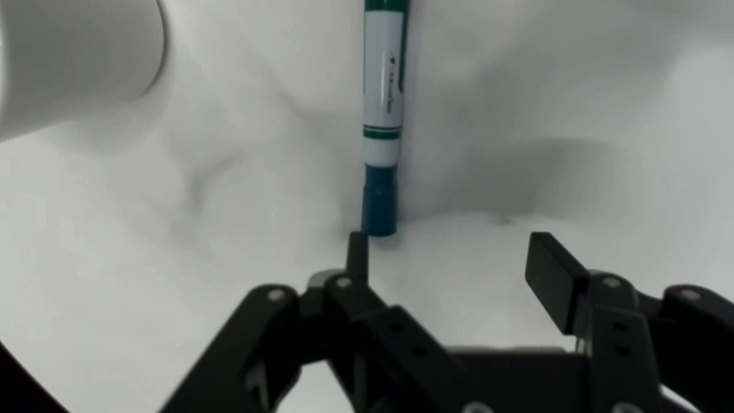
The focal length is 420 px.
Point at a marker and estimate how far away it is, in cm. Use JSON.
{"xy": [383, 86], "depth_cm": 17.4}
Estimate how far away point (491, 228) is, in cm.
19.8
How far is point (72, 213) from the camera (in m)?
0.253
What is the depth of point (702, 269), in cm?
18.4
